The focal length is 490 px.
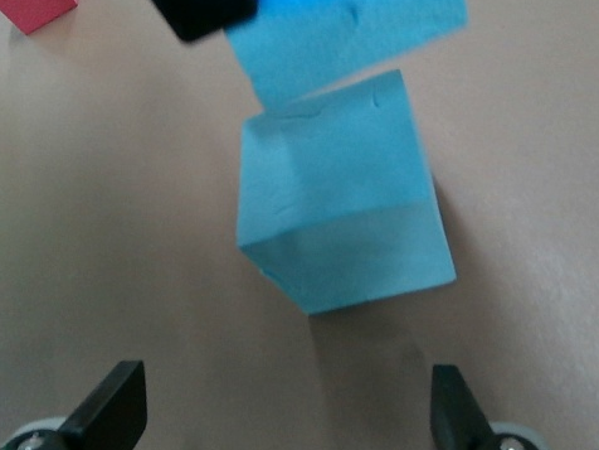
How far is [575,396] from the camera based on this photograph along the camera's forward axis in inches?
5.90

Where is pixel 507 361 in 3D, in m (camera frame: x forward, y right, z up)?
(0.162, 0.070, -0.046)

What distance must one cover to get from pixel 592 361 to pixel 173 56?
0.30 meters

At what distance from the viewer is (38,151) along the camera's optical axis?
0.34 metres

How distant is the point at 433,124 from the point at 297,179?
9.7 centimetres

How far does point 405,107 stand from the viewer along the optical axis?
6.13 inches

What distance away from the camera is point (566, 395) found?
15.1cm

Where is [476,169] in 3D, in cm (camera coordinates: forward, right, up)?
(20.3, 7.5, 2.4)

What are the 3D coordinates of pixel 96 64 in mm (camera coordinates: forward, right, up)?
(372, -155, 122)

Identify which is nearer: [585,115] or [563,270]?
[563,270]

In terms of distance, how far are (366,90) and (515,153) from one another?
0.252 ft

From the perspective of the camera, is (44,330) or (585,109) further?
(44,330)

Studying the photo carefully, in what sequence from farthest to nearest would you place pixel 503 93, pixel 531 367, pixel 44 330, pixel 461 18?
pixel 44 330
pixel 503 93
pixel 531 367
pixel 461 18

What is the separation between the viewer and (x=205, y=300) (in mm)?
222

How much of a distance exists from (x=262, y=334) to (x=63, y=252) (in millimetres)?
138

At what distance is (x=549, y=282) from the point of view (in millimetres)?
169

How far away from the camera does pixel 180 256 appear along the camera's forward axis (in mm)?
241

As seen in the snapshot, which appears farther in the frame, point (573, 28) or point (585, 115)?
point (573, 28)

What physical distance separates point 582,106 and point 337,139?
4.59 inches

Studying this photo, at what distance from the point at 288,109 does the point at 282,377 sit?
10.1 centimetres

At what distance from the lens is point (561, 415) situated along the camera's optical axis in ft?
0.49

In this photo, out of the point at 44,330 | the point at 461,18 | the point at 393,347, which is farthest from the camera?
the point at 44,330

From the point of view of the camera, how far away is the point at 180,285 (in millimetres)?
232
